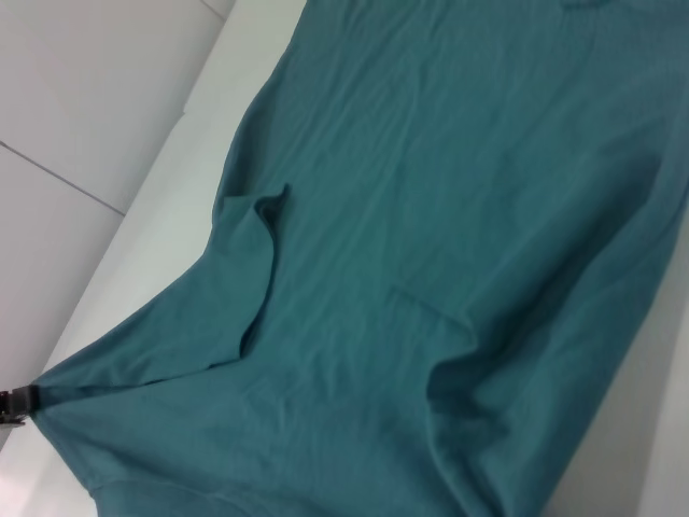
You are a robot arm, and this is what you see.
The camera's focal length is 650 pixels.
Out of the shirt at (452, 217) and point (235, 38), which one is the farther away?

That would be point (235, 38).

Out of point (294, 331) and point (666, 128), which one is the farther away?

That would be point (294, 331).

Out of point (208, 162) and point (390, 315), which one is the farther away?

That would be point (208, 162).

